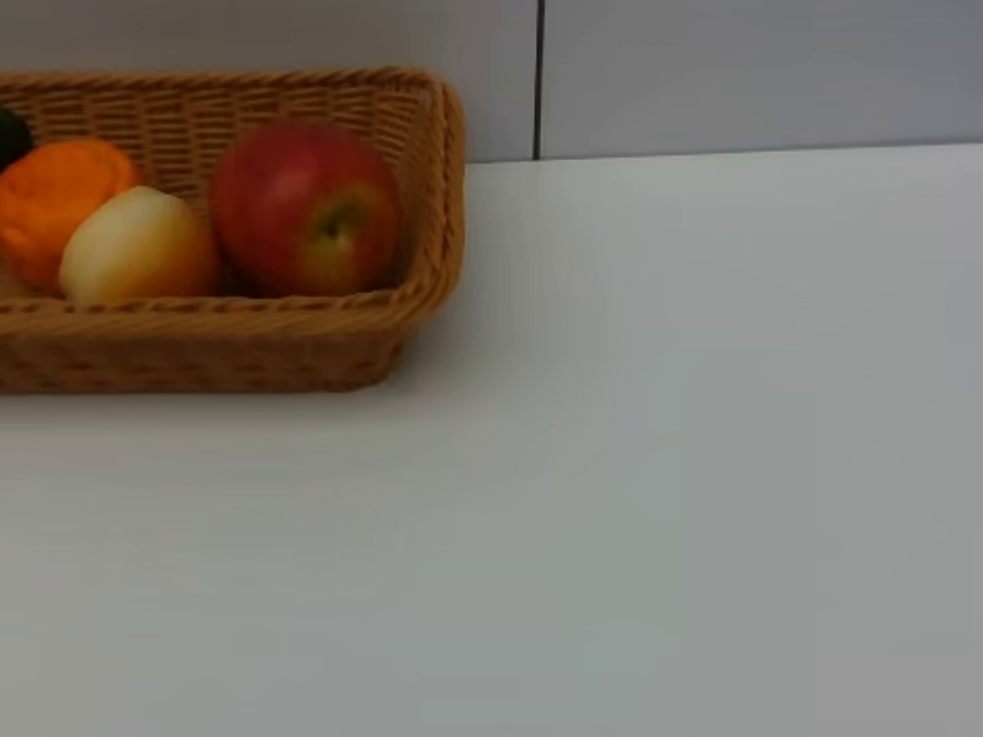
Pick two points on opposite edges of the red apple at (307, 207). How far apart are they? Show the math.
True size ≈ 8.4 cm
Edges: (211, 207), (402, 207)
Apparent size = 402 − 211 = 191 px
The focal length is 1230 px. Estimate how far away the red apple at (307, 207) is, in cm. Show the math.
Distance from the camera = focal length × true size ÷ apparent size = 1230 × 8.4 ÷ 191 = 54.1 cm
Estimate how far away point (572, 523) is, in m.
0.504
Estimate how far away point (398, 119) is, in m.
0.618
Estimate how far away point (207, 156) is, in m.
0.626
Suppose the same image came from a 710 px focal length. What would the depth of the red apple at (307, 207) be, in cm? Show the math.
Distance from the camera = focal length × true size ÷ apparent size = 710 × 8.4 ÷ 191 = 31.2 cm
